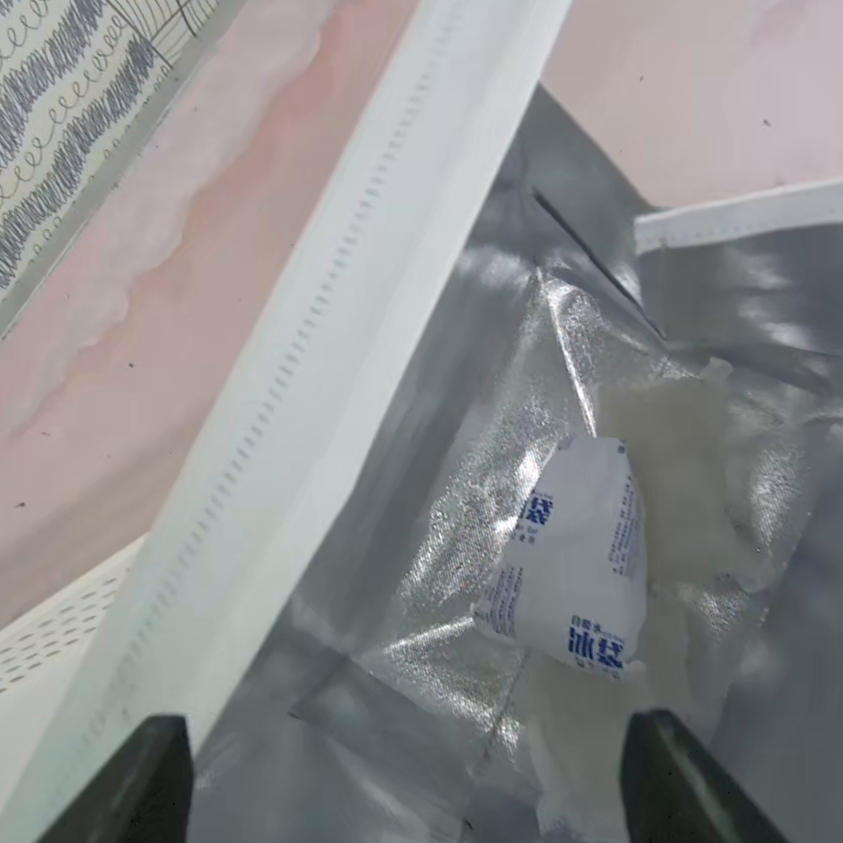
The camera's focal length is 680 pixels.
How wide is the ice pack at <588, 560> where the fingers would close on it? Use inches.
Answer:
The real-world width of the ice pack at <588, 560> is close to 2.4 in.
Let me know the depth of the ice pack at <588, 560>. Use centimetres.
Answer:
The ice pack at <588, 560> sits 29.6 cm from the camera.
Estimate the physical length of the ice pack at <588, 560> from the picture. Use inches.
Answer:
The length of the ice pack at <588, 560> is about 3.6 in.
